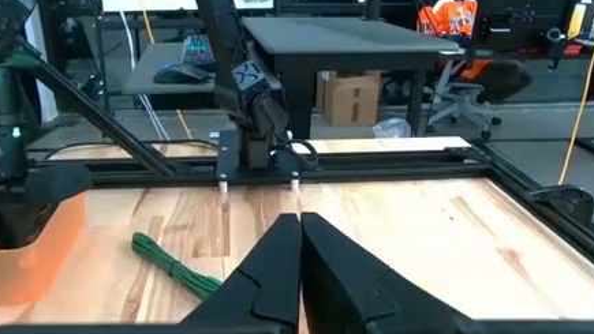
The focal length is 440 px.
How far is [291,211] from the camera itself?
0.596m

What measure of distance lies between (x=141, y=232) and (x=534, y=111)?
394.0cm

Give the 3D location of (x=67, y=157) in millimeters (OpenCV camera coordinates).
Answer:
(-384, -16, 714)

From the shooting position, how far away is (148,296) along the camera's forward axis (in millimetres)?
433

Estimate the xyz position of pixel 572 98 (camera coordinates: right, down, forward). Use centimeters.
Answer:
(224.5, -56.3, 379.1)

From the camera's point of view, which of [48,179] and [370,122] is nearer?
[48,179]

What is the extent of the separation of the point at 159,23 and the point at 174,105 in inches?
87.60

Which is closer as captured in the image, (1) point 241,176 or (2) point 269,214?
(2) point 269,214

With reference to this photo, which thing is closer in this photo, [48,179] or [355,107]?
[48,179]

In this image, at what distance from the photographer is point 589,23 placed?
246.8 centimetres

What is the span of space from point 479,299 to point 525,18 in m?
2.021

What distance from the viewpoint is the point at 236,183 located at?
0.650 metres

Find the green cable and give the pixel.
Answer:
[174, 266]

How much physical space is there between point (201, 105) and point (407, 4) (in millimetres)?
2846

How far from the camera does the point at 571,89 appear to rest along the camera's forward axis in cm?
375.9

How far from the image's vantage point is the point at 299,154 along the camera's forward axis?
0.724 metres

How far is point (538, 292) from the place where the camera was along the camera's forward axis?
1.536 ft

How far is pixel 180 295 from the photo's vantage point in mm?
437

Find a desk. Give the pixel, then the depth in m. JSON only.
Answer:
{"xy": [362, 38], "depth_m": 1.127}
